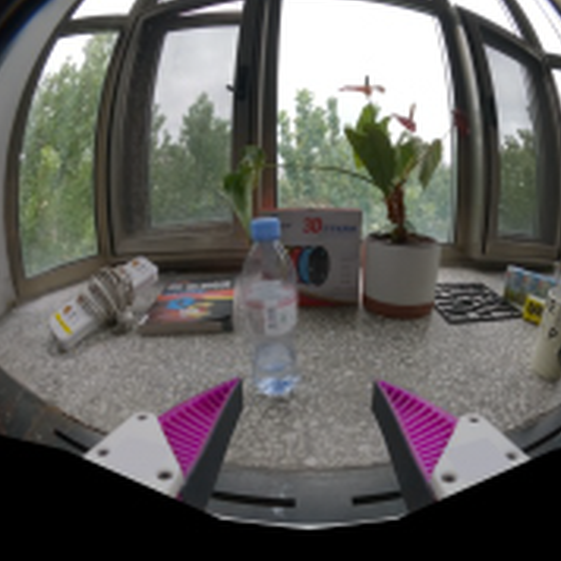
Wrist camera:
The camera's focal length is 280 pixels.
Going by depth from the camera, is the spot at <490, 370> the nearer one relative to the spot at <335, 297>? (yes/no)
Yes.
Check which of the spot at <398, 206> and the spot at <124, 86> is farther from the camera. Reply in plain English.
the spot at <124, 86>
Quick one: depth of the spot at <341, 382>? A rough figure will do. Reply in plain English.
Maybe 0.35 m.
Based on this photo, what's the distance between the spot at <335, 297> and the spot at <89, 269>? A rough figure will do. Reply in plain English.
Best guess: 0.89 m.
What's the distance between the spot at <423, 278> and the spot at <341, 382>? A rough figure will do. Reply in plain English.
About 0.28 m.
